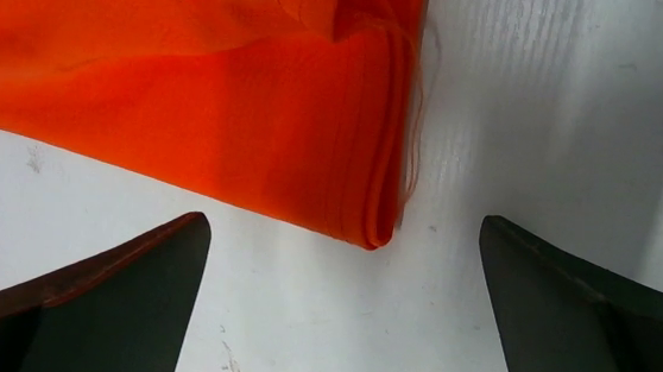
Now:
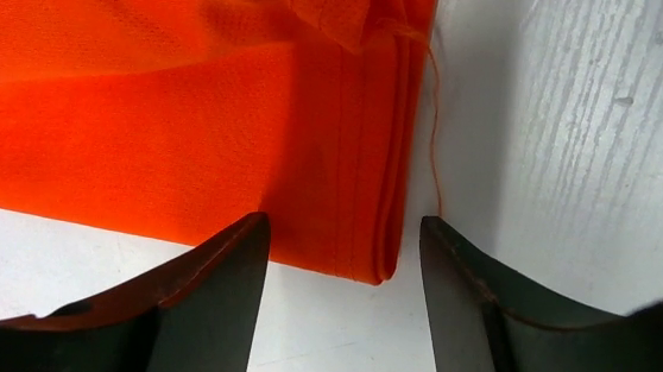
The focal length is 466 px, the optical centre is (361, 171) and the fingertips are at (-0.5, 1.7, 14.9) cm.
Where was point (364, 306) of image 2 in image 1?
[380, 275]
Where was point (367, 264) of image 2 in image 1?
[358, 229]
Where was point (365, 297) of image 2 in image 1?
[381, 266]
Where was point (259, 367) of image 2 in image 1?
[288, 329]
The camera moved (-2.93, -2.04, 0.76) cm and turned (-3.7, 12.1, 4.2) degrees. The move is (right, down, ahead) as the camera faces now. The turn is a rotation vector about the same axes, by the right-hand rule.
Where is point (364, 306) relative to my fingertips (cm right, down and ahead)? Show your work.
Same point in image 1: (380, 275)
Lens distortion: small
Without the rotation = (380, 275) rotated by (3.7, -12.1, -4.2) degrees = (288, 247)
Disparity in x = 288 − 364 = -76 px
Pixels from centre = 288 − 361 = -73 px
Depth = (focal length × move right − pixels from centre × move ahead) ÷ disparity = (466 × (-2.93) − (-73) × 0.76) ÷ (-76) = (-1365.38 − (-55.48)) ÷ (-76) = -1309.9 ÷ (-76) = 17.2 cm
Right of the camera = (x − centre x) × depth ÷ focal length = (364 − 361) × 17.2 ÷ 466 = 0.1 cm
Down from the camera = (y − centre y) × depth ÷ focal length = (306 − 171) × 17.2 ÷ 466 = 5.0 cm
Offset = (right, down, depth) − fingertips = (0.1, 5.0, 17.2) − (-0.5, 1.7, 14.9) = (0.6, 3.3, 2.3) cm
Between the fingers? no
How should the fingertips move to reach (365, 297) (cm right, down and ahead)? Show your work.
Same point in image 1: (381, 266)
Lens distortion: small
Without the rotation = (381, 266) rotated by (3.7, -12.1, -4.2) degrees = (288, 238)
Disparity in x = 288 − 365 = -77 px
Pixels from centre = 288 − 361 = -73 px
Depth = (focal length × move right − pixels from centre × move ahead) ÷ disparity = (466 × (-2.93) − (-73) × 0.76) ÷ (-77) = (-1365.38 − (-55.48)) ÷ (-77) = -1309.9 ÷ (-77) = 17.0 cm
Right of the camera = (x − centre x) × depth ÷ focal length = (365 − 361) × 17.0 ÷ 466 = 0.1 cm
Down from the camera = (y − centre y) × depth ÷ focal length = (297 − 171) × 17.0 ÷ 466 = 4.6 cm
Offset = (right, down, depth) − fingertips = (0.1, 4.6, 17.0) − (-0.5, 1.7, 14.9) = (0.6, 2.9, 2.1) cm
Between the fingers? no
